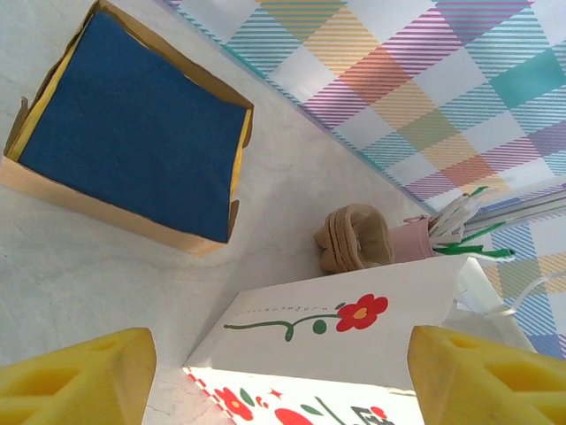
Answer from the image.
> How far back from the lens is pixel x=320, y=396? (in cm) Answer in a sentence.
From where the picture was taken, pixel x=320, y=396 is about 22.3 centimetres away.
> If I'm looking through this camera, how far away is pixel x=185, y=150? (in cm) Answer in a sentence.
Pixel x=185, y=150 sits 39.3 centimetres from the camera.
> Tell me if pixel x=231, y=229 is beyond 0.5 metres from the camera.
No
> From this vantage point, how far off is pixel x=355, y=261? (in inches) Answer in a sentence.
Pixel x=355, y=261 lies at roughly 18.5 inches from the camera.
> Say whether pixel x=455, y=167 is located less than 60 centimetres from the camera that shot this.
No
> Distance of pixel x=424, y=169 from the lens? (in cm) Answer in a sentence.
Relative to the camera, pixel x=424, y=169 sits at a depth of 78.7 centimetres.
